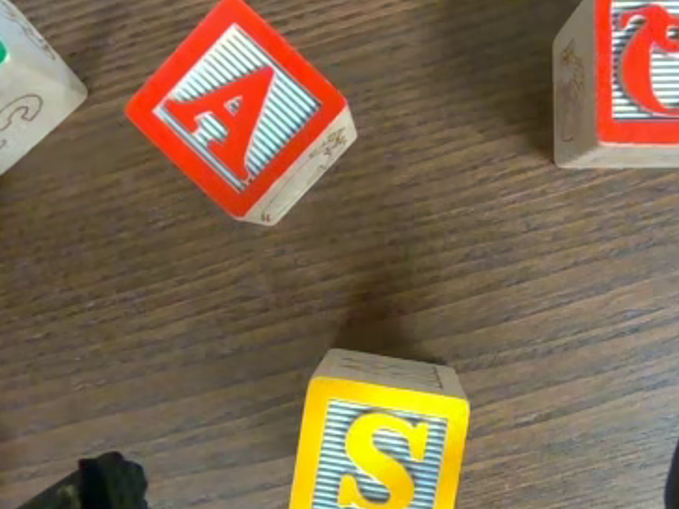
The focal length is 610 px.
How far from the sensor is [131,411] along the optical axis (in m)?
0.149

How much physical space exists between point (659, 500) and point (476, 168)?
90 millimetres

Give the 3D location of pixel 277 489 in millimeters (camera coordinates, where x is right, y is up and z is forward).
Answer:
(-15, -56, 145)

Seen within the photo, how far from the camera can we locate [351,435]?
0.363ft

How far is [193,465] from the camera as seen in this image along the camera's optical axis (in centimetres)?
14.7

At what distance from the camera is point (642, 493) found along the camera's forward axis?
13.6cm

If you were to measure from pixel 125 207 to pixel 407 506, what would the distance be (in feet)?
0.310

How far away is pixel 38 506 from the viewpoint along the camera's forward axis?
8.0 centimetres

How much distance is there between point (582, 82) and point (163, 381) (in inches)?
4.53

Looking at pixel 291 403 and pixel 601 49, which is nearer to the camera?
pixel 601 49

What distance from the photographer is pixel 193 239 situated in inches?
5.82

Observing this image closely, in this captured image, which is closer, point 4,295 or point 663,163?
point 663,163

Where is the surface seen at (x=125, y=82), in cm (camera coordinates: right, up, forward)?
(-5.1, 4.1, 14.9)

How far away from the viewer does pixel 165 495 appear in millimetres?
148

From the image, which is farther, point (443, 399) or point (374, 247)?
point (374, 247)

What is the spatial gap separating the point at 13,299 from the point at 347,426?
0.092 meters

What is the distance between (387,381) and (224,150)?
53 millimetres

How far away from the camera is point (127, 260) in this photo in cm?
14.9

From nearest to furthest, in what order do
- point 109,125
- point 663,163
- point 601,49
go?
point 601,49 < point 663,163 < point 109,125

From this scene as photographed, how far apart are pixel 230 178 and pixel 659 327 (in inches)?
4.03

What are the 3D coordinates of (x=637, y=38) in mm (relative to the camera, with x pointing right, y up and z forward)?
(55, 40, 107)

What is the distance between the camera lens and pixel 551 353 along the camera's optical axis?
139 mm

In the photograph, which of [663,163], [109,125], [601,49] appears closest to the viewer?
[601,49]
